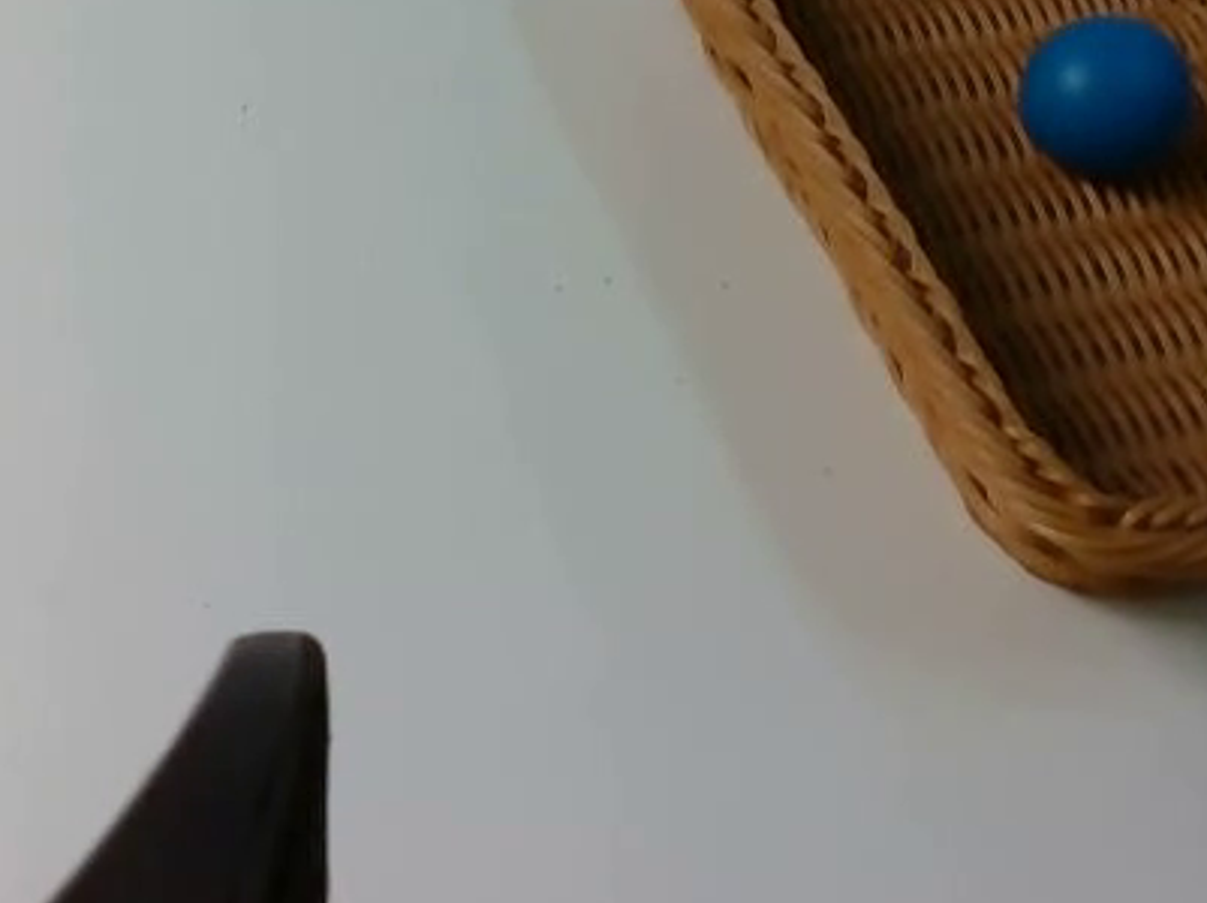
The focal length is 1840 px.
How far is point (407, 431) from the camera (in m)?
0.472
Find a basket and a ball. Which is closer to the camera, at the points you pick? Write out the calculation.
Basket: pixel (1006, 79), depth ≈ 55.0 cm
Ball: pixel (1103, 94), depth ≈ 50.0 cm
Depths: 50.0 < 55.0
Closer to the camera: ball
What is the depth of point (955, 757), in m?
0.419
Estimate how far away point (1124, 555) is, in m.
0.390
